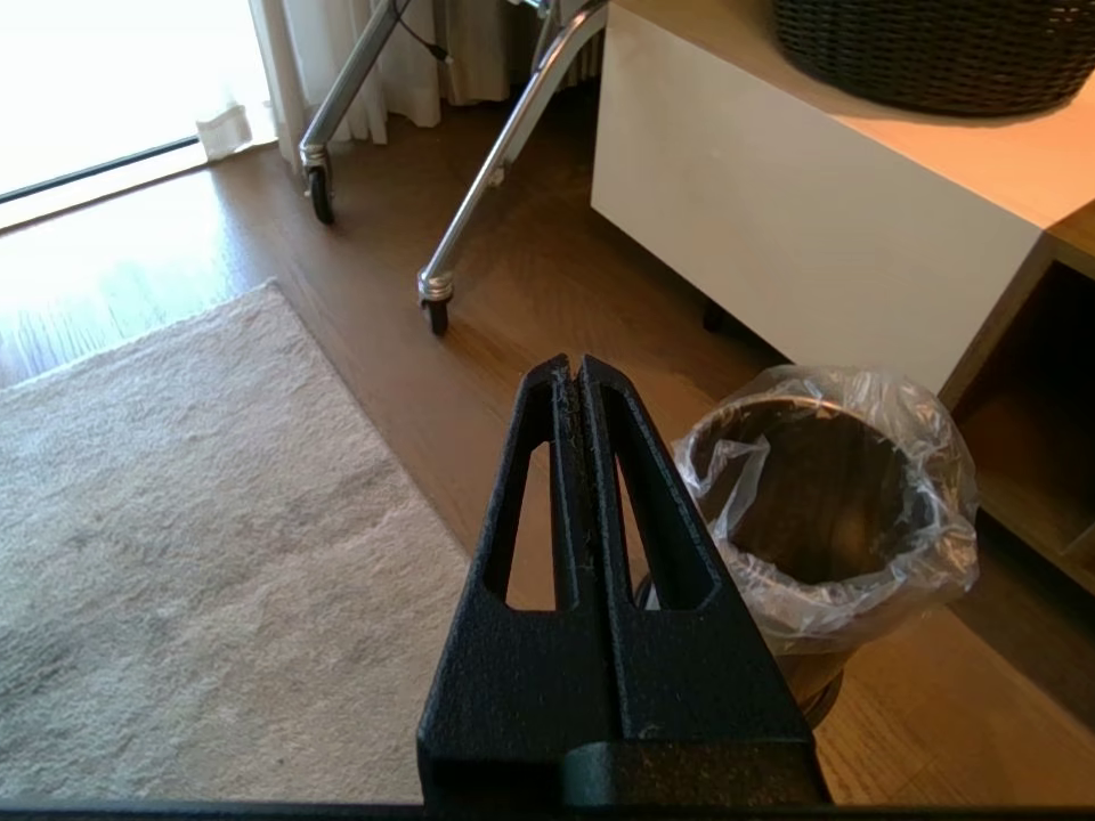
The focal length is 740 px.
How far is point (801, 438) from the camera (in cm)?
66.7
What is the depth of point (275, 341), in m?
1.138
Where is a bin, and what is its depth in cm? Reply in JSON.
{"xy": [822, 501], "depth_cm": 69.2}
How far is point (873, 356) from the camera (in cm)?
83.1
